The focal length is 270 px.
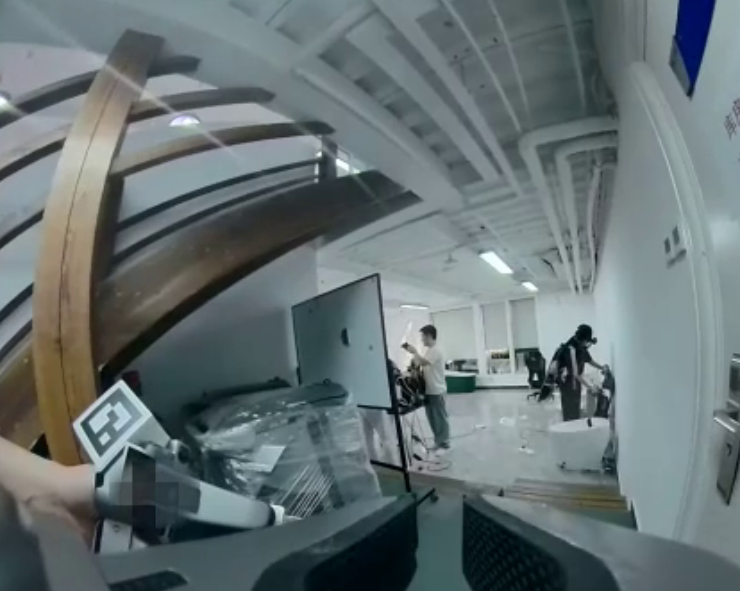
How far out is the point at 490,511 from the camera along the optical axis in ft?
0.217

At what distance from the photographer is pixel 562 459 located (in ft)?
6.729

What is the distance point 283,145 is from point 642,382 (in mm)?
3836

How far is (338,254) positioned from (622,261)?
279.8cm

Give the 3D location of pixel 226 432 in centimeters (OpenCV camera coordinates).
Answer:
(-52.6, 44.5, 84.7)

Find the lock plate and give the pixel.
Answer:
[731,424]

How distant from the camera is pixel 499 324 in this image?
4.667 m

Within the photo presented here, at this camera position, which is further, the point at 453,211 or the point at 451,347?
the point at 451,347

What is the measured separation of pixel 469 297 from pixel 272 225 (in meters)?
4.519

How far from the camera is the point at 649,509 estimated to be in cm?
55.1

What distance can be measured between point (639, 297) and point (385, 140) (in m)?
1.711

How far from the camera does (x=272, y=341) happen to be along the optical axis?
2.452m

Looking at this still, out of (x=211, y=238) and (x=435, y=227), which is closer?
(x=211, y=238)

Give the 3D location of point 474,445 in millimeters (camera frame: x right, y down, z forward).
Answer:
(1420, 2089, 3178)

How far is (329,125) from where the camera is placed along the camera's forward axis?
1.390 m

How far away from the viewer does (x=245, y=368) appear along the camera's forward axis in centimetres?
219.3

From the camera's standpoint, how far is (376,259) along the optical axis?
13.472ft
